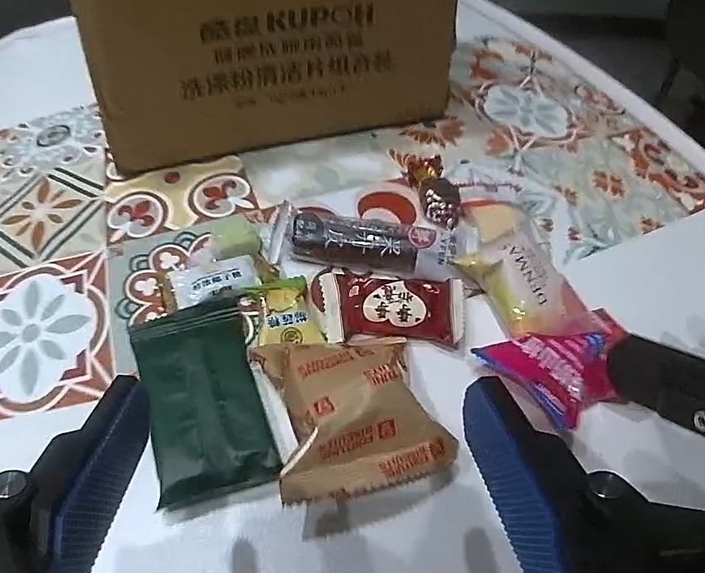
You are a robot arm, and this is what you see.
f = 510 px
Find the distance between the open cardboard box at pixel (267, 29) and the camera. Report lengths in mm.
261 mm
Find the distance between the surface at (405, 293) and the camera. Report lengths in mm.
226 mm
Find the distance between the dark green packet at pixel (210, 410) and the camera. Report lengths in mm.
195 mm
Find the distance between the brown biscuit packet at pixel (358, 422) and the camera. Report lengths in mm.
166 mm
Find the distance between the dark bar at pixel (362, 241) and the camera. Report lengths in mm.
251 mm
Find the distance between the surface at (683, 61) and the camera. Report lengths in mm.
1251 mm
